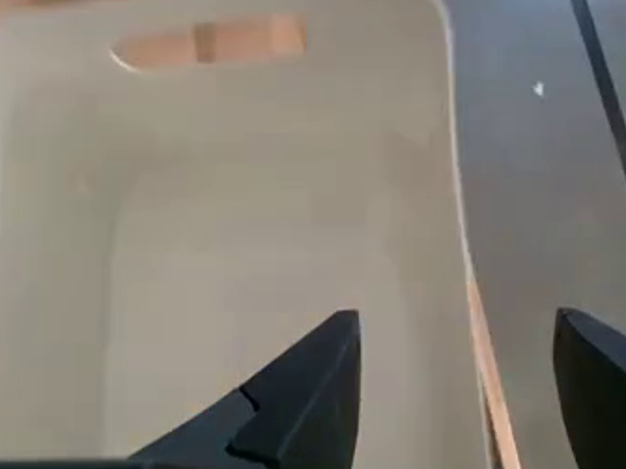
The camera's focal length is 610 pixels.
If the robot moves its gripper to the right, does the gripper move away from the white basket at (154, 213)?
Yes
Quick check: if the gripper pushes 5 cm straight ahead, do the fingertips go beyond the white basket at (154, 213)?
No
